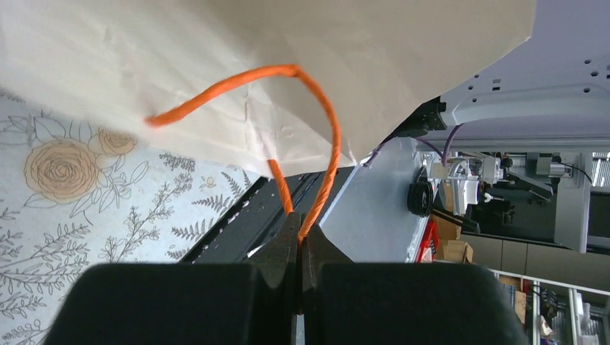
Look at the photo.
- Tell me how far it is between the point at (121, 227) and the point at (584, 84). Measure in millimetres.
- It's about 479 millimetres.
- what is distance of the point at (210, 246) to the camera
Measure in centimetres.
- I'd estimate 29.8 centimetres.
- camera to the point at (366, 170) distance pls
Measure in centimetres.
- It's 58.8 centimetres away.
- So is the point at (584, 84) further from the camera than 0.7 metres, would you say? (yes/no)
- no
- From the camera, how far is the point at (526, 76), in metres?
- Somewhere near 0.368 metres.
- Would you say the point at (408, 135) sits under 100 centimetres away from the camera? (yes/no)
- yes
